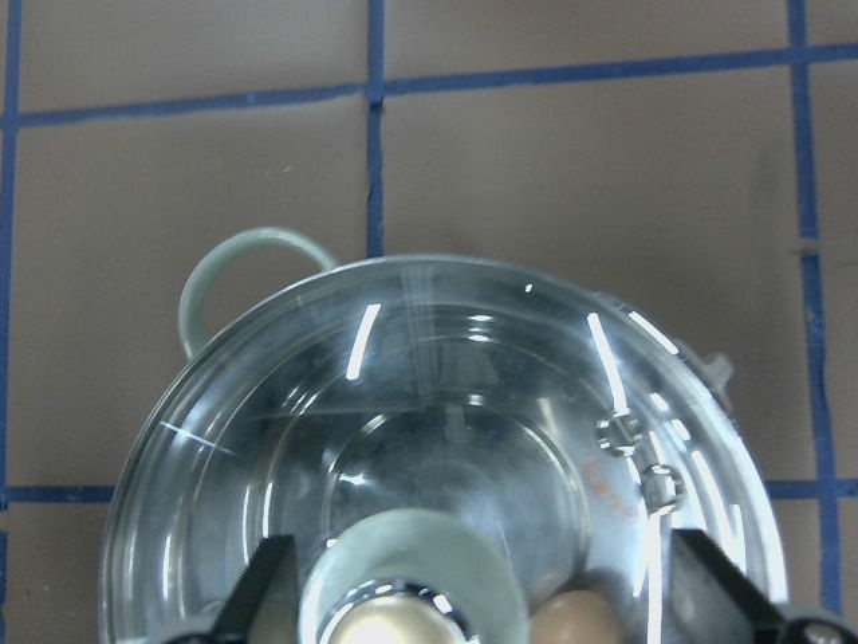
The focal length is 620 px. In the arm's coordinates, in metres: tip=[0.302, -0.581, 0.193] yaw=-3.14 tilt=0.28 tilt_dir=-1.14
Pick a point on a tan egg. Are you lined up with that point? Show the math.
Tan egg: at (573, 617)
Spot straight below the gripper: (482, 525)
Gap right in the picture: about 0.035 m
Gap up in the picture: about -0.062 m
Picture right, in the arm's axes = (cos(yaw), sin(yaw)) = (cos(-3.14), sin(-3.14)) = (-1.000, -0.002)
Picture up, in the arm's axes = (-sin(yaw), cos(yaw)) = (0.002, -1.000)
Move = gap right * picture right + gap up * picture up = 0.035 * (-1.000, -0.002) + (-0.062) * (0.002, -1.000) = (-0.035, 0.062) m
Goal = tip + move = (0.302, -0.581) + (-0.035, 0.062) = (0.267, -0.519) m
Length of the move = sqrt((-0.035)^2 + 0.062^2) = 0.071 m
Lined up (within 0.02 m)? 0.071 >= 0.02, so no
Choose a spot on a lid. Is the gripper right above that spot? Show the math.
Lid: at (492, 395)
Spot straight below the gripper: (482, 525)
Gap right in the picture: about 0.001 m
Gap up in the picture: about 0.041 m
Picture right, in the arm's axes = (cos(yaw), sin(yaw)) = (cos(-3.14), sin(-3.14)) = (-1.000, -0.002)
Picture up, in the arm's axes = (-sin(yaw), cos(yaw)) = (0.002, -1.000)
Move = gap right * picture right + gap up * picture up = 0.001 * (-1.000, -0.002) + 0.041 * (0.002, -1.000) = (-0.001, -0.041) m
Goal = tip + move = (0.302, -0.581) + (-0.001, -0.041) = (0.301, -0.622) m
Length of the move = sqrt((-0.001)^2 + (-0.041)^2) = 0.041 m
Lined up (within 0.02 m)? 0.041 >= 0.02, so no
